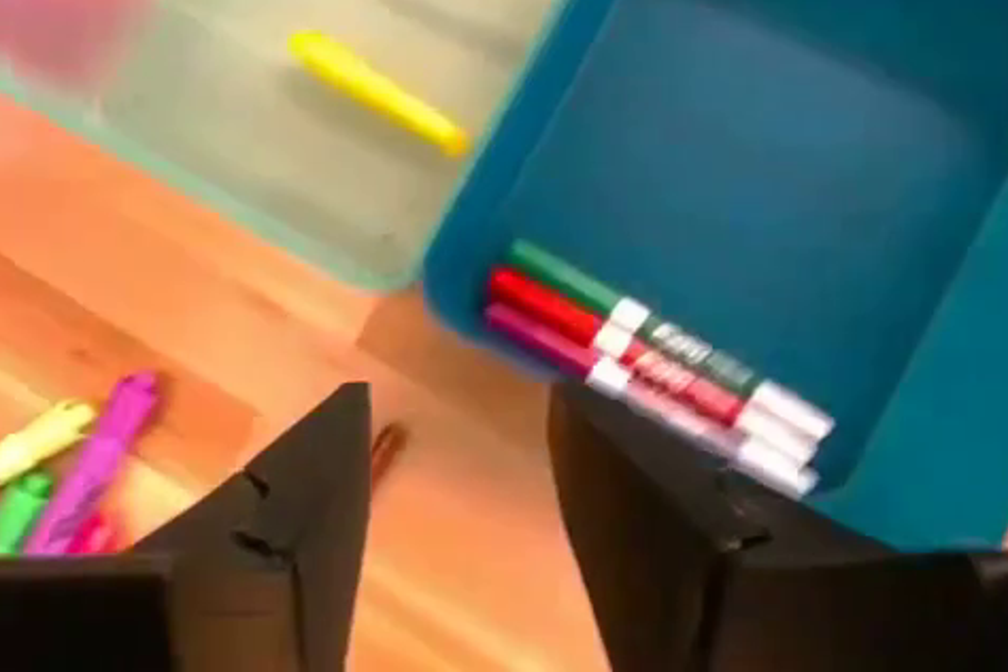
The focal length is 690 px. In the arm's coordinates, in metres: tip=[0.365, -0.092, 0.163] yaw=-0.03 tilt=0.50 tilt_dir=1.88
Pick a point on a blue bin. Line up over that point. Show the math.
Blue bin: pixel (643, 366)
Going straight down, the gripper lands at: (507, 378)
Error right in the picture ~ 0.051 m
Error up in the picture ~ 0.005 m
Picture right, in the arm's axes = (cos(yaw), sin(yaw)) = (cos(-0.03), sin(-0.03)) = (1.000, -0.030)
Picture up, in the arm's axes = (-sin(yaw), cos(yaw)) = (0.030, 1.000)
Move = error right * picture right + error up * picture up = 0.051 * (1.000, -0.030) + 0.005 * (0.030, 1.000) = (0.051, 0.003) m
New position = tip + move = (0.365, -0.092) + (0.051, 0.003) = (0.416, -0.089) m
Length of the move = sqrt(0.051**2 + 0.003**2) = 0.051 m
Already lined up (within 0.02 m)? 0.051 >= 0.02, so no
